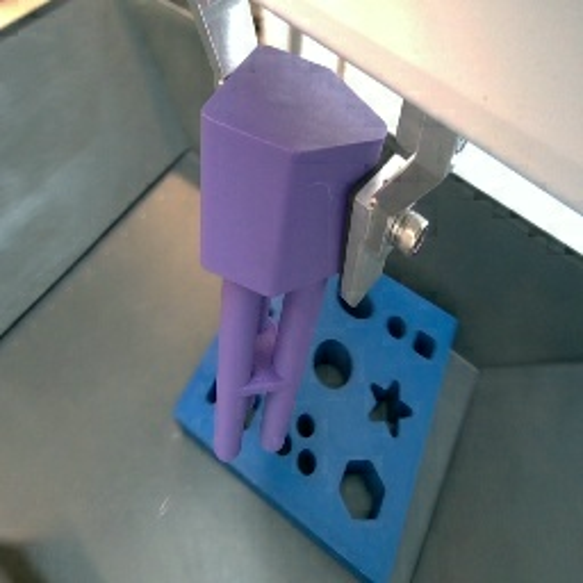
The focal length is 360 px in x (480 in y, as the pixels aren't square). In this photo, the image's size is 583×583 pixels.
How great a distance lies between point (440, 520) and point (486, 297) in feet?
0.617

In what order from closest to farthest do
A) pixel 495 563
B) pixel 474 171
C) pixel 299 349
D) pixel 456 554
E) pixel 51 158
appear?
pixel 299 349, pixel 495 563, pixel 456 554, pixel 474 171, pixel 51 158

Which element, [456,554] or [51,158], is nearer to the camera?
[456,554]

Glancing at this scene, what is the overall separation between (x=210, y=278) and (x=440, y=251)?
28.9 centimetres

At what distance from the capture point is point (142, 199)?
530 mm

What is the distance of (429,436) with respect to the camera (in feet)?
1.320

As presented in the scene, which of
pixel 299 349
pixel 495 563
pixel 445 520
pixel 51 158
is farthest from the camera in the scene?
pixel 51 158

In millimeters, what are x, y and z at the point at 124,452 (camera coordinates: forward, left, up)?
(384, 175, -131)

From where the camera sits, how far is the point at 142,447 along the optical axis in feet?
1.268

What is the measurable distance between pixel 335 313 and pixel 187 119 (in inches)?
13.24

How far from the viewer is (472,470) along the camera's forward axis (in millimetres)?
369

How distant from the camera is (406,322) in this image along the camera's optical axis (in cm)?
40.4

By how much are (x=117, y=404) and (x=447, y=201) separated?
15.92 inches

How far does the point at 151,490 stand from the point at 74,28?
46.4 cm

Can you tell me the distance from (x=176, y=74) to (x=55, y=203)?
21.8 centimetres

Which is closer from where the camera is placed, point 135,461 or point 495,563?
point 495,563

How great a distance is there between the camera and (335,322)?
1.314 ft

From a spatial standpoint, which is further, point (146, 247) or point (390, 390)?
point (146, 247)

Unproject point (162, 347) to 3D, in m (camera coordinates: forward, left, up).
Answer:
(0.435, 0.150, -0.051)

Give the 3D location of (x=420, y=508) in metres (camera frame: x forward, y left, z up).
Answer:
(0.371, -0.142, -0.172)

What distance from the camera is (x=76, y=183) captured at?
1.567 feet

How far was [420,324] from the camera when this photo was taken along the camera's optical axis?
40.3cm

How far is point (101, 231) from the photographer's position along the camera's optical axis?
49.6 centimetres
